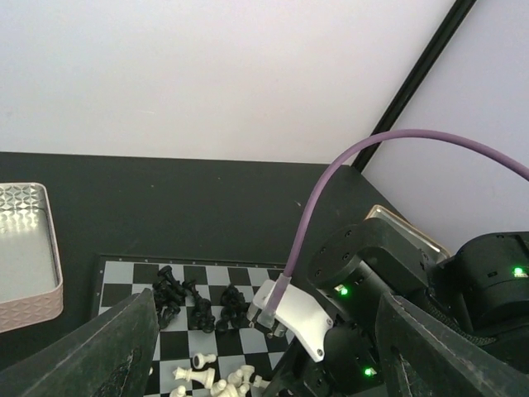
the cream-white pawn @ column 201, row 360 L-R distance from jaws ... Left by 7.1 centimetres.
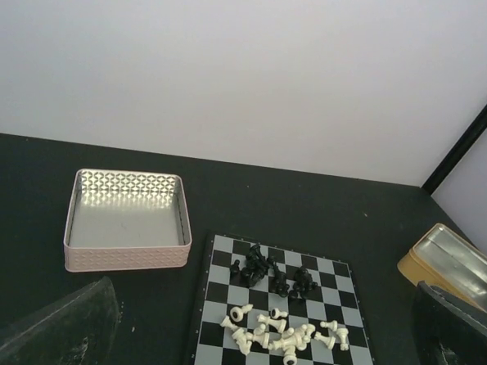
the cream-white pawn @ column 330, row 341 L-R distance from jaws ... Right by 9.0 centimetres.
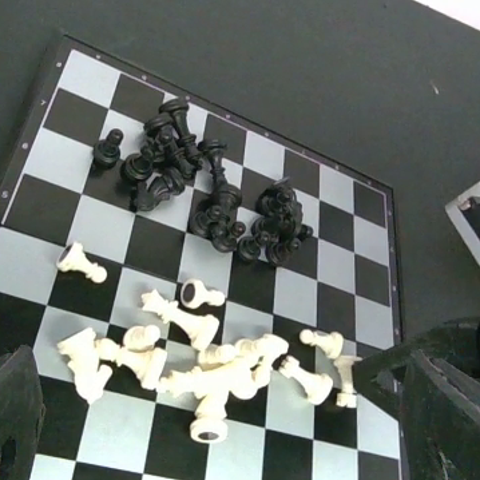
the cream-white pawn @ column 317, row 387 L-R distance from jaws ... Right by 5.1 centimetres.
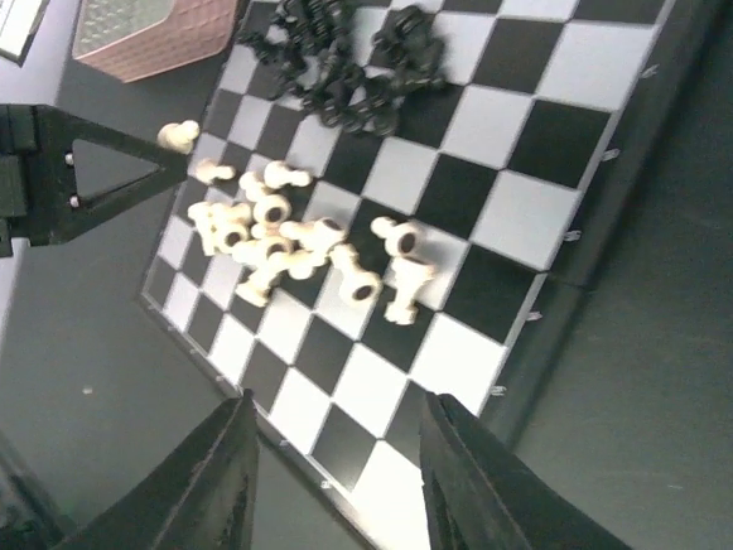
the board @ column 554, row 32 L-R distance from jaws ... Right by 8.7 centimetres.
